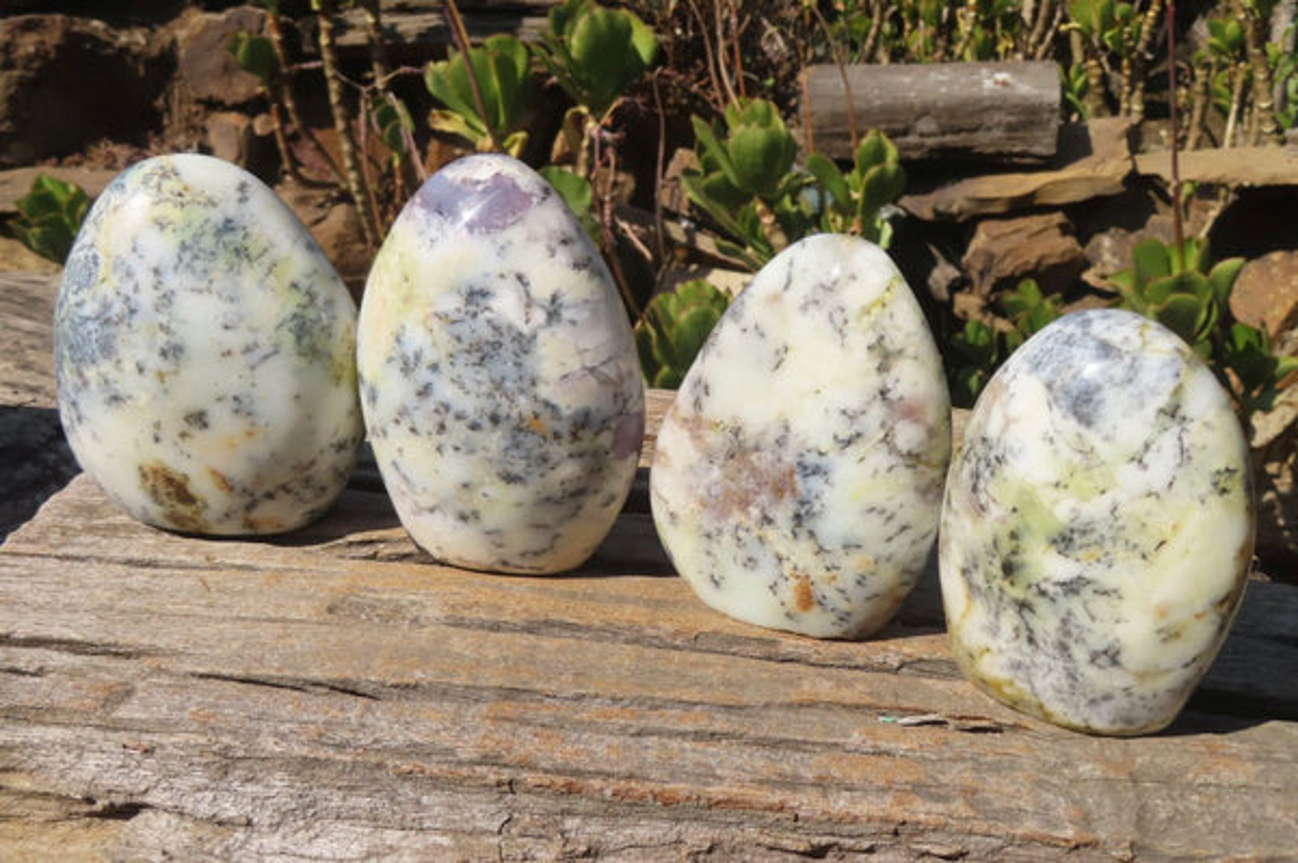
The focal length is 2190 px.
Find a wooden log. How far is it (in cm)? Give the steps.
Position in the image: (939, 109)
Opposite edges: (808, 104), (1058, 113)
Span in pixels = √((1058 − 808)² + (113 − 104)²) = 250 px
Real span ≈ 13.5 cm
Depth = focal length × real span / span in pixels = 2190 × 13.5 / 250 = 118.3 cm
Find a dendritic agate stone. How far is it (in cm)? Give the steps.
Position in the image: (1095, 526)
Opposite edges: (1078, 725), (1117, 314)
Span in pixels = √((1117 − 1078)² + (725 − 314)²) = 413 px
Real span ≈ 13.0 cm
Depth = focal length × real span / span in pixels = 2190 × 13.0 / 413 = 68.9 cm
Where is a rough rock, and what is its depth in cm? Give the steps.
Position in the image: (1043, 187)
Opposite edges: (911, 213), (1130, 150)
Span in pixels = √((1130 − 911)² + (213 − 150)²) = 228 px
Real span ≈ 12.2 cm
Depth = focal length × real span / span in pixels = 2190 × 12.2 / 228 = 117.2 cm
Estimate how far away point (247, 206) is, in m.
0.765
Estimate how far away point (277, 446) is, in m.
0.777
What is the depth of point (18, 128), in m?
1.354
